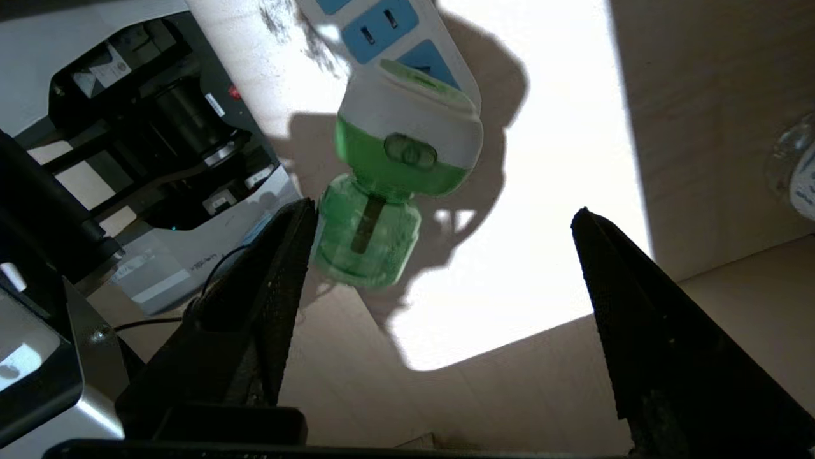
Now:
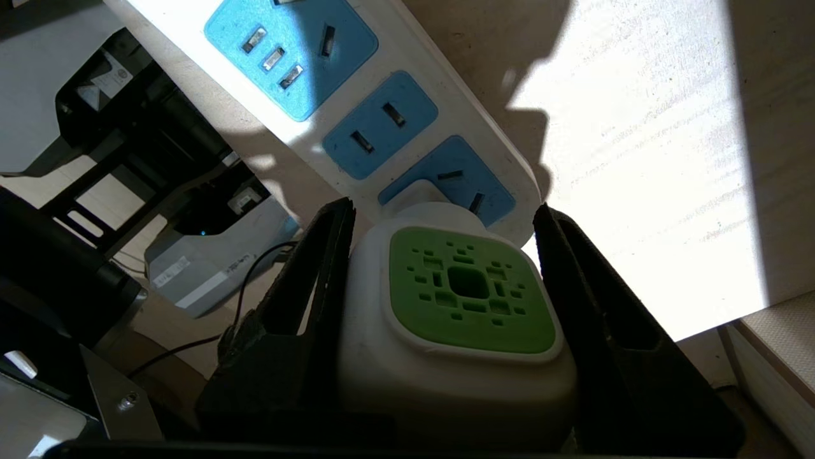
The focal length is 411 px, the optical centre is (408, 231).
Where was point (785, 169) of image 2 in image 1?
[661, 170]
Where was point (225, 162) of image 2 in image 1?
[207, 161]
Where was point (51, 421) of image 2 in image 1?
[31, 334]
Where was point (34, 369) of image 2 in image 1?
[23, 283]
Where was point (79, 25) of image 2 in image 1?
[89, 16]
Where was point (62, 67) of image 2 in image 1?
[64, 51]
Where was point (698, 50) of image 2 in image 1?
[597, 71]
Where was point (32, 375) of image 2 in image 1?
[20, 288]
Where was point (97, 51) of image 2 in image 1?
[102, 42]
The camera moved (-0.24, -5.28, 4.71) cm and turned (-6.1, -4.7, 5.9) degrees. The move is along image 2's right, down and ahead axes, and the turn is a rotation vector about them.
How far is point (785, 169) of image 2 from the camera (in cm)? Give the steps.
Match in image 1: (661, 170)
Lens distortion: small
Corrected for the turn = (661, 170) rotated by (6.1, 4.7, -5.9) degrees = (707, 90)
Parallax in y = 90 - 169 = -79 px
Pixels from centre = 90 - 231 = -141 px
Depth = (focal length · move down - pixels from centre · move ahead) / parallax = (411 · (-5.28) - (-141) · 4.71) / (-79) = (-2170.08 - (-664.11)) / (-79) = -1505.97 / (-79) = 19.1 cm
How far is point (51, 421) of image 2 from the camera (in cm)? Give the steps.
Match in image 1: (31, 334)
Lens distortion: small
Corrected for the turn = (31, 334) rotated by (6.1, 4.7, -5.9) degrees = (106, 316)
Parallax in y = 316 - 421 = -105 px
Pixels from centre = 316 - 231 = 85 px
Depth = (focal length · move down - pixels from centre · move ahead) / parallax = (411 · (-5.28) - 85 · 4.71) / (-105) = (-2170.08 - 400.35) / (-105) = -2570.43 / (-105) = 24.5 cm
